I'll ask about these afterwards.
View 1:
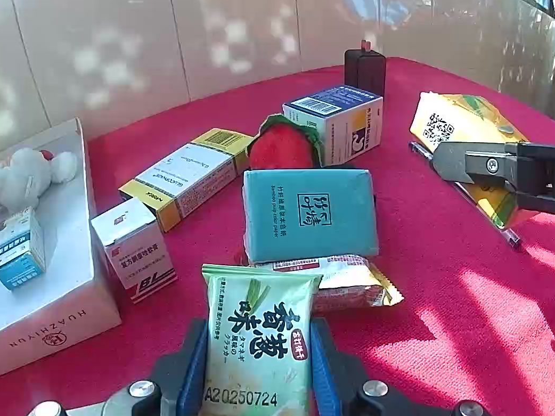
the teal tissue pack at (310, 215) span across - 4.9 cm
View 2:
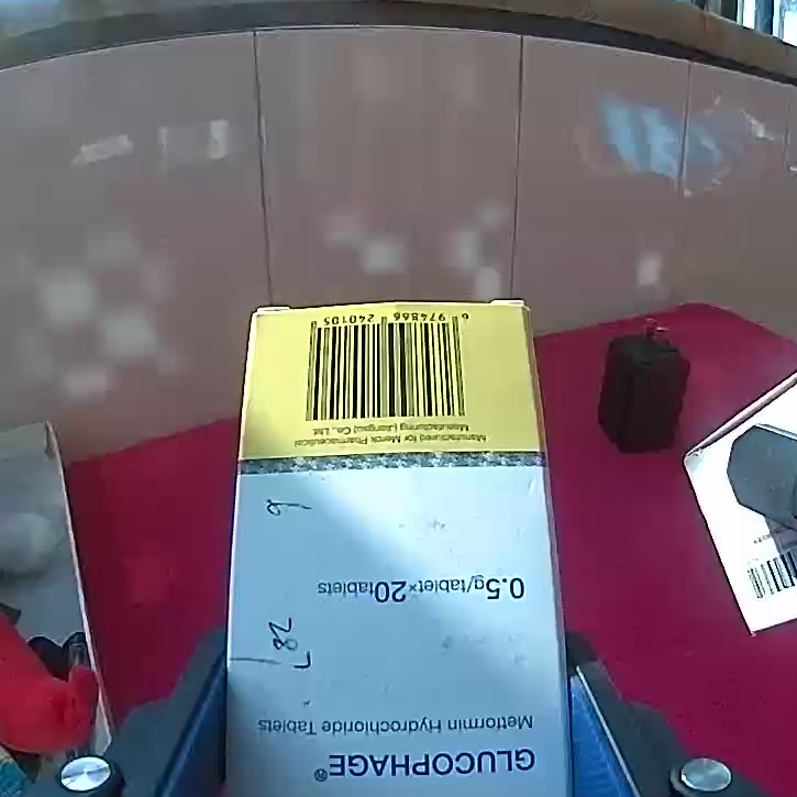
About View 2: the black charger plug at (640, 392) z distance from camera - 38.7 cm
